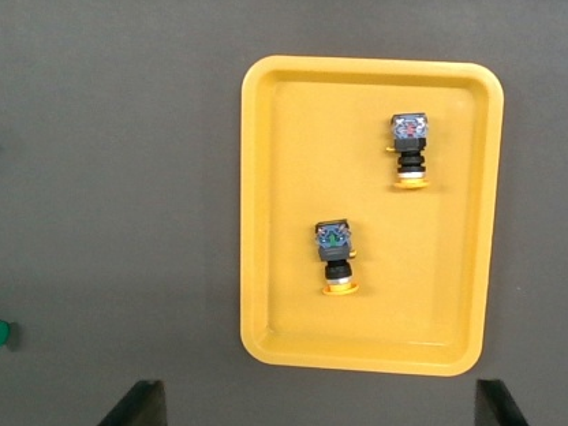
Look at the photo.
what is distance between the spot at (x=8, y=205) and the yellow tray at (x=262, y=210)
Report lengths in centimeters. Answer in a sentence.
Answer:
The actual distance between the spot at (x=8, y=205) and the yellow tray at (x=262, y=210) is close to 30.7 centimeters.
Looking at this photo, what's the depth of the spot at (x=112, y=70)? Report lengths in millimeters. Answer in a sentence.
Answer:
The spot at (x=112, y=70) sits 606 millimeters from the camera.
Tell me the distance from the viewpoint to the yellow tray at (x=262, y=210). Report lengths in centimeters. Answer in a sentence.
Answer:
Seen from the camera, the yellow tray at (x=262, y=210) lies at a depth of 58.9 centimeters.
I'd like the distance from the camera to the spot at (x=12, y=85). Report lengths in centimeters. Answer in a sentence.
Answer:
The depth of the spot at (x=12, y=85) is 63.2 centimeters.
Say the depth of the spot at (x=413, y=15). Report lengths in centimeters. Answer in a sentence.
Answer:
Seen from the camera, the spot at (x=413, y=15) lies at a depth of 53.5 centimeters.
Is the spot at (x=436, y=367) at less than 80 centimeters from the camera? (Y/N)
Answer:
Y
